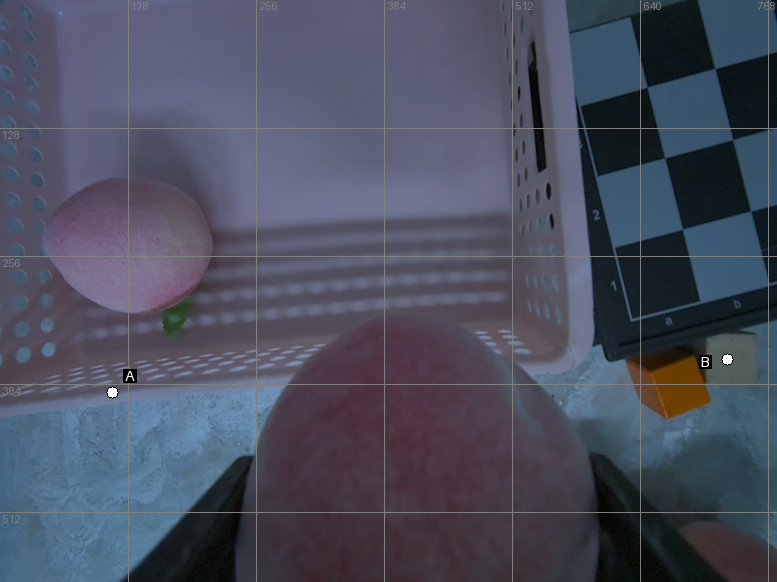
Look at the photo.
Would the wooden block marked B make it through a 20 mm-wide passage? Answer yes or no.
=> No.
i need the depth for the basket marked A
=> Maybe 190 mm.
